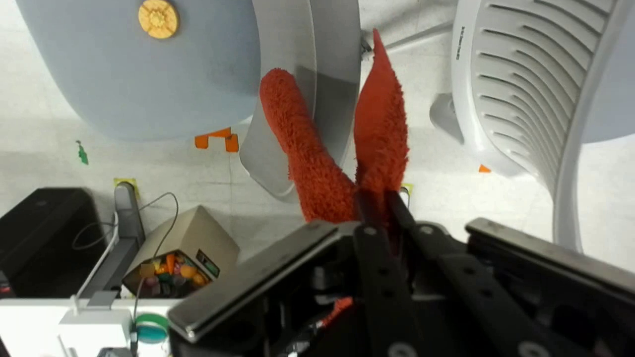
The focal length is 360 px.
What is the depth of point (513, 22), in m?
0.535
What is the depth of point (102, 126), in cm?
80.3
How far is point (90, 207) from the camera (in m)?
1.394
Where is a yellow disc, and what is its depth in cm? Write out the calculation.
Location: (166, 21)
Edge pixels: (139, 19), (177, 19)
Apparent size = 177 - 139 = 38 px
Physical size ≈ 7.2 cm
Distance from the camera = focal length · physical size / apparent size = 360 · 7.2 / 38 = 68.2 cm
